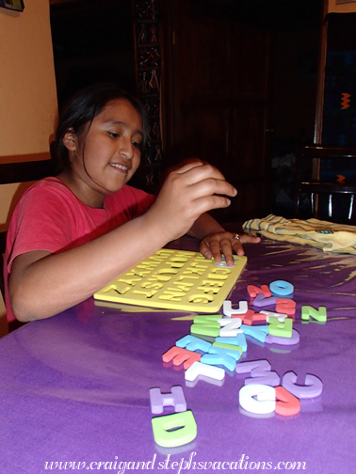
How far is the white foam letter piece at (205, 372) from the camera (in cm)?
46.9
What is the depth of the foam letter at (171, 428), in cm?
37.6
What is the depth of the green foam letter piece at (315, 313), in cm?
63.0
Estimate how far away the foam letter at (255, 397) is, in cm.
42.2
